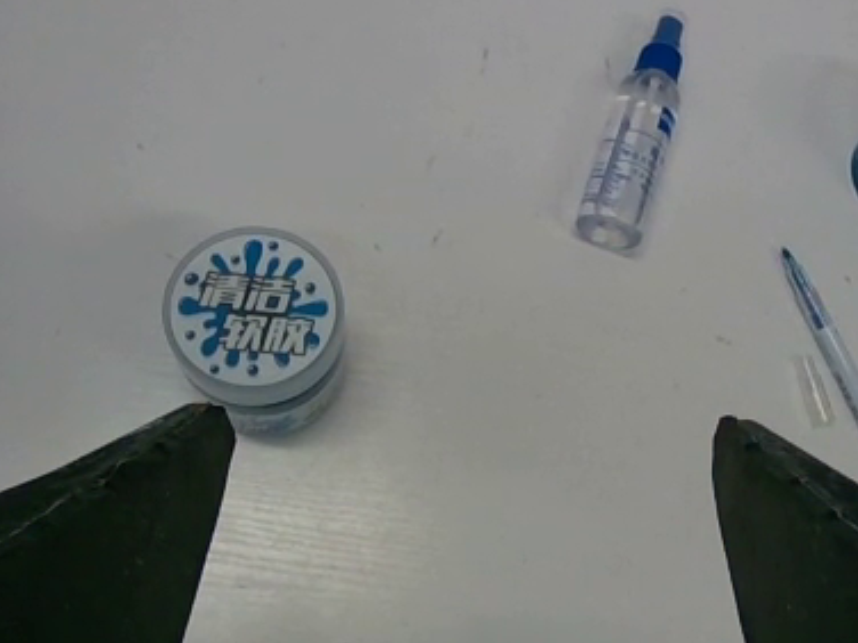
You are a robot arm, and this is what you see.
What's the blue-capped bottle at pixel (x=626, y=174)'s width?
3.0 cm
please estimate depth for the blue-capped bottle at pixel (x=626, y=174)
41.1 cm
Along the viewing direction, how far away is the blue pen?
43.0 cm
